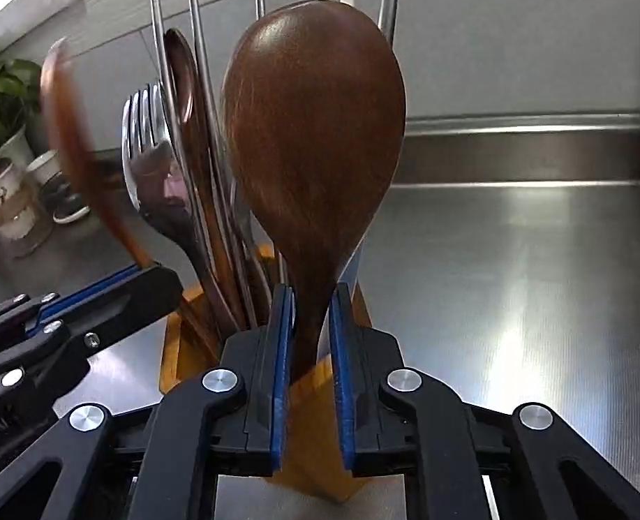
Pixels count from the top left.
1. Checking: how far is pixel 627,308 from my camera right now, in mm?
The depth is 213 mm.
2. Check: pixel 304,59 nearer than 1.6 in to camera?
No
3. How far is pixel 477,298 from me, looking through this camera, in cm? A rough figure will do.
That's 26 cm.
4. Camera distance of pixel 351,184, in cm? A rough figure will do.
Roughly 9 cm from the viewpoint.
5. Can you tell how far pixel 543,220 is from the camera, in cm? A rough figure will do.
The depth is 29 cm.
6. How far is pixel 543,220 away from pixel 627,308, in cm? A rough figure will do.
Estimated: 10 cm.
